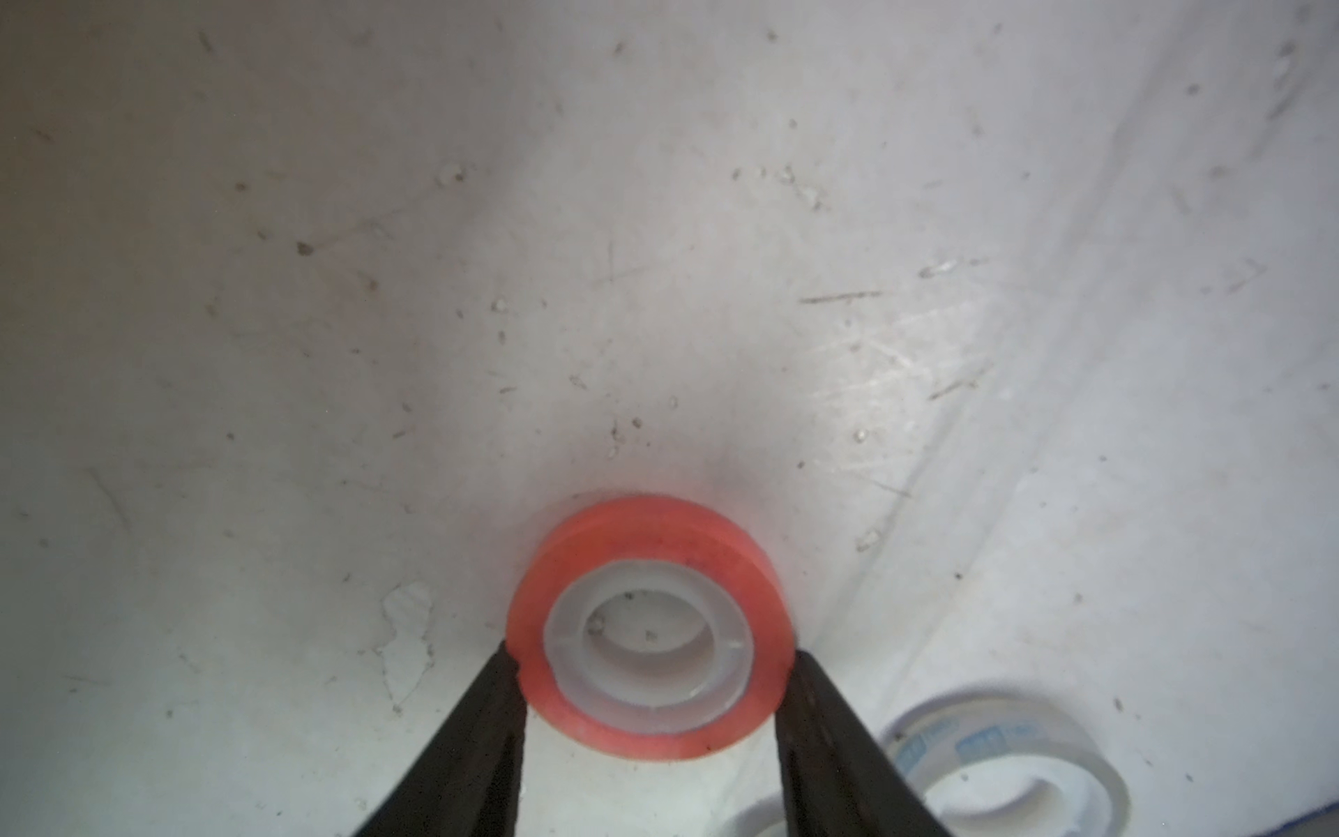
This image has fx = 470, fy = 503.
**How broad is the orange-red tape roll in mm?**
51

